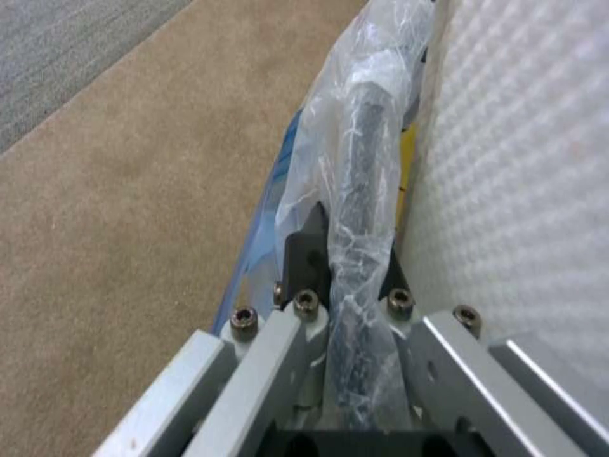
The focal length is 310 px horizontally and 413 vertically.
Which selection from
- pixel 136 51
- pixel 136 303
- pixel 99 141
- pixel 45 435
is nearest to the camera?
pixel 45 435

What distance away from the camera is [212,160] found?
1.822 ft

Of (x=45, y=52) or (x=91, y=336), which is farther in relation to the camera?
(x=45, y=52)

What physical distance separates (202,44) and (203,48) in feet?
0.038

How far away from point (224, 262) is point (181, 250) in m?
0.065

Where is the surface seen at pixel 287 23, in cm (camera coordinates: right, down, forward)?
(-4.4, -43.3, 86.5)

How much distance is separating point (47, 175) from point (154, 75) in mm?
259

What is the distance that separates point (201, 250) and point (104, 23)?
534 millimetres

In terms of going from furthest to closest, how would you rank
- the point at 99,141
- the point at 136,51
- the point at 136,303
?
1. the point at 136,51
2. the point at 99,141
3. the point at 136,303

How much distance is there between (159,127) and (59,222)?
0.204 metres

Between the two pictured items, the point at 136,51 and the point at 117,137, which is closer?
the point at 117,137

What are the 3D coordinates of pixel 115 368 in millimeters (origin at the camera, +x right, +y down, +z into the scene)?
(-226, 124, 370)

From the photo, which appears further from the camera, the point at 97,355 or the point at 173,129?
the point at 173,129

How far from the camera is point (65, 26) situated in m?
0.669

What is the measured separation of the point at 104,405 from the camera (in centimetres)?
35.0

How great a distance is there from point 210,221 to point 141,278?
0.382ft

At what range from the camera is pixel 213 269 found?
1.489 feet

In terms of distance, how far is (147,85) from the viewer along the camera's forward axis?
624 mm

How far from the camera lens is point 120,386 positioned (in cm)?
36.3

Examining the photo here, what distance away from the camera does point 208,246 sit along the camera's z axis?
470 millimetres

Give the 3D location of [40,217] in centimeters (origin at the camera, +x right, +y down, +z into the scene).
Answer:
(-37.6, -1.4, 44.0)

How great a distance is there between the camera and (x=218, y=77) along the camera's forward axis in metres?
0.681

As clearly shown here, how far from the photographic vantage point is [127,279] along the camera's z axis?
42.4cm
